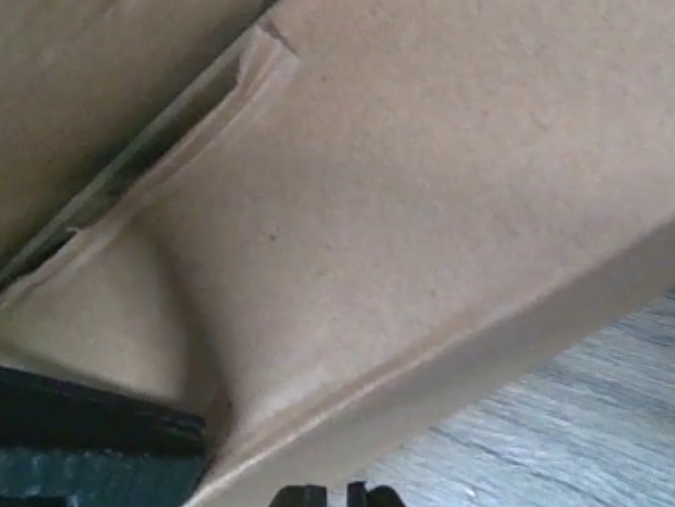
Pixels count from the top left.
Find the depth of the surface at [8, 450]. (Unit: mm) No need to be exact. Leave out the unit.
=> 78
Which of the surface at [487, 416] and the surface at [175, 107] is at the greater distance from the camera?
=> surface at [487, 416]
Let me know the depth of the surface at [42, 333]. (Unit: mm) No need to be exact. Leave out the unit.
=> 133
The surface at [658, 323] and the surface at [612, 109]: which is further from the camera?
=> surface at [658, 323]
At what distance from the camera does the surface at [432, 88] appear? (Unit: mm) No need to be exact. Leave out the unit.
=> 106
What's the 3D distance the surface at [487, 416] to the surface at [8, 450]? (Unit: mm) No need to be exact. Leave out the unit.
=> 122
